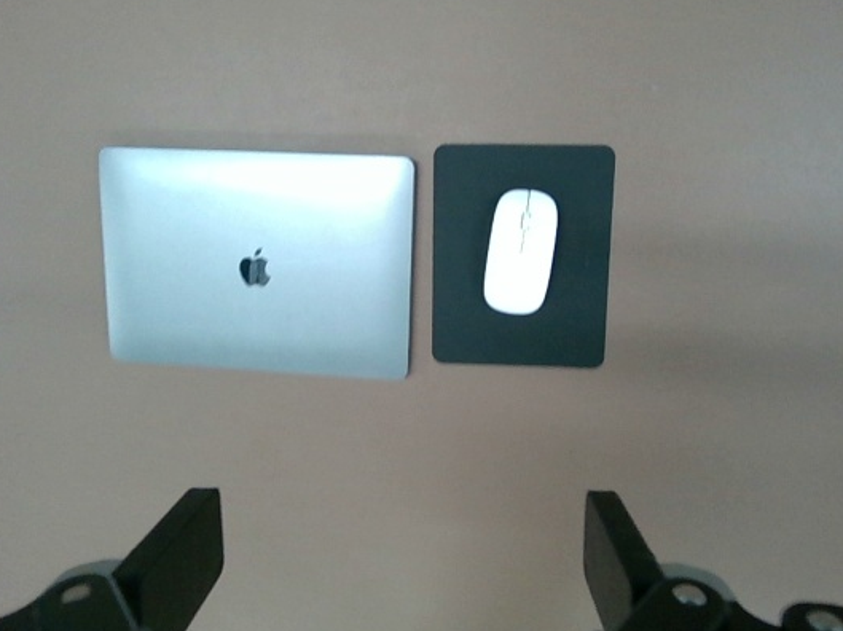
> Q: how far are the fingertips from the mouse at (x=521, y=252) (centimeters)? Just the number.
41.3
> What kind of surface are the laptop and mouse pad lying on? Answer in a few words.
A plain beige-brown surface
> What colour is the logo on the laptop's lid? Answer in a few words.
Black or dark grey
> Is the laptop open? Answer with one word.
No
